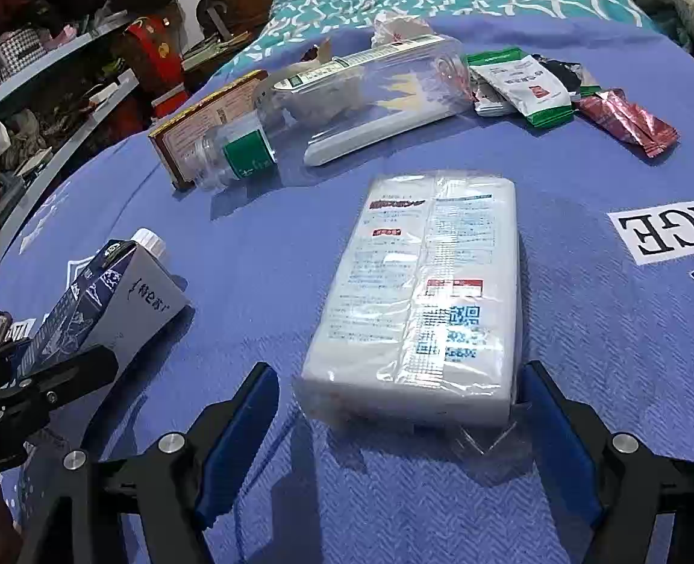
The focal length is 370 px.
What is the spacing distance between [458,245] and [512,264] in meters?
0.02

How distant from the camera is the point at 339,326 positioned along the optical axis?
11.6 cm

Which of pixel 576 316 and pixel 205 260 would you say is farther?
pixel 205 260

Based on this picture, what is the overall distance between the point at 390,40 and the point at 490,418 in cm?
44.7

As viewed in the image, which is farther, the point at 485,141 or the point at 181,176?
the point at 181,176

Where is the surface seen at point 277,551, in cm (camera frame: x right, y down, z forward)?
(-2.8, 9.4, 10.4)

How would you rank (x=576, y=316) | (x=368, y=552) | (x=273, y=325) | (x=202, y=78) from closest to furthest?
1. (x=368, y=552)
2. (x=576, y=316)
3. (x=273, y=325)
4. (x=202, y=78)

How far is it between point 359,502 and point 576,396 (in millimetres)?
82

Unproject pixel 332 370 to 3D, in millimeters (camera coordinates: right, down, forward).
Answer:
(-5, 26, 108)

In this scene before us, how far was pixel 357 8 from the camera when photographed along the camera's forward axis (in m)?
0.94

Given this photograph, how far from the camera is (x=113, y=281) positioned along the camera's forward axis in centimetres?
15.3

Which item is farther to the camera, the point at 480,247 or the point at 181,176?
the point at 181,176

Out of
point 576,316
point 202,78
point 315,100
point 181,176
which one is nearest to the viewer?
point 576,316

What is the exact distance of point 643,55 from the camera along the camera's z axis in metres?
0.27

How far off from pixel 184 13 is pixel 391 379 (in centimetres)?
246.1

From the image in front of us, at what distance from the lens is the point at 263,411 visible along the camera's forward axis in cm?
10.6

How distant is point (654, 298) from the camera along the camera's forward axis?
113 millimetres

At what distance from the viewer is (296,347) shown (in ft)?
0.51

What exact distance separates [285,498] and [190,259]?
0.16 m

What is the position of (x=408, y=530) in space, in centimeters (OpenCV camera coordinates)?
(1.7, 7.9, 9.8)

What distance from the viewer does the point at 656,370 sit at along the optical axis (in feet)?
0.32

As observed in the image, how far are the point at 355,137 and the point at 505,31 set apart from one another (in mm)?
320

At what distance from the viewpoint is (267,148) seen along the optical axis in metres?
0.23
